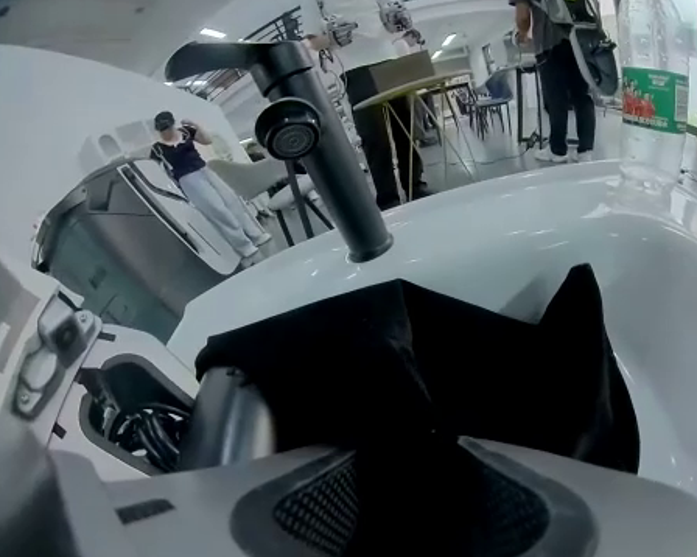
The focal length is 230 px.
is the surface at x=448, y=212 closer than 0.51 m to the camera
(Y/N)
Y
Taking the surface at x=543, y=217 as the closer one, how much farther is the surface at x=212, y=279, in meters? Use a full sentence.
The surface at x=212, y=279 sits deeper in the scene than the surface at x=543, y=217, by 0.96 m.
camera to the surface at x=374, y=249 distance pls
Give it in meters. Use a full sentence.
The depth of the surface at x=374, y=249 is 0.21 m.
